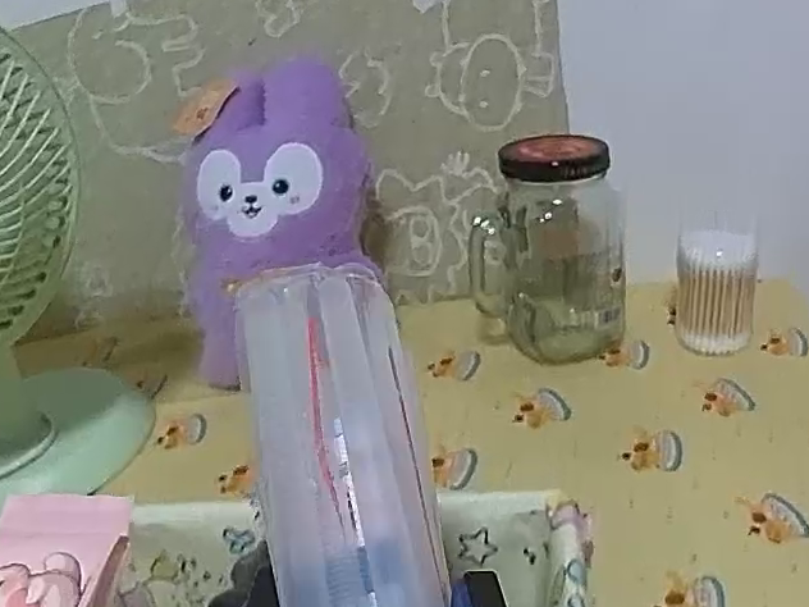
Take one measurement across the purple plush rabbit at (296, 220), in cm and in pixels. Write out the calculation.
Physical size: about 12.6 cm
Opposite edges: (184, 227), (363, 216)
Size in the image = sqrt((363 - 184)^2 + (227 - 216)^2) = 179 px
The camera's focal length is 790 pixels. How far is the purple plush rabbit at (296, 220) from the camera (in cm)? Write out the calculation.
Distance = focal length * physical size / size in the image = 790 * 12.6 / 179 = 55.6 cm
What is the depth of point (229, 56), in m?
0.541
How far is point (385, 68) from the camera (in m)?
0.540
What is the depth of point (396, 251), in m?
0.613
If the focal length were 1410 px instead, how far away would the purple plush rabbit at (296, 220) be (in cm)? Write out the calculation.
Distance = focal length * physical size / size in the image = 1410 * 12.6 / 179 = 99.3 cm
